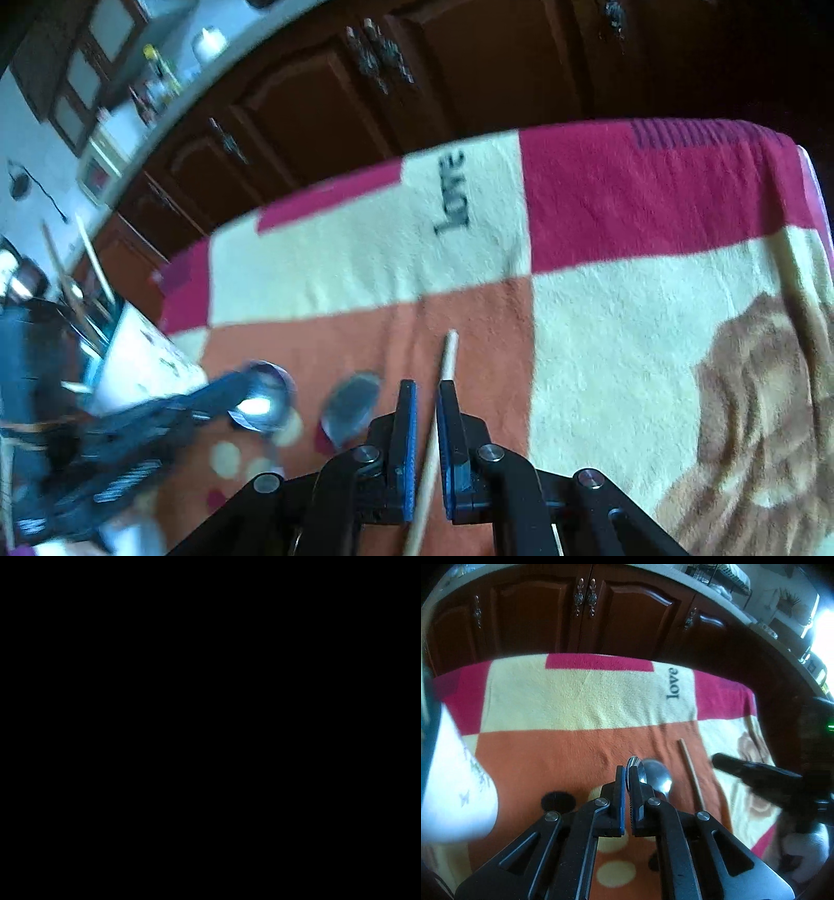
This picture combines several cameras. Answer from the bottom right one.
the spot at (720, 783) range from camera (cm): 20.3
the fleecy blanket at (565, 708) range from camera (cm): 19.4
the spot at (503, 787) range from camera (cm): 13.1
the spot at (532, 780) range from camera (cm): 14.7
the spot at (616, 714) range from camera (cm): 21.6
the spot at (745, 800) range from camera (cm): 19.1
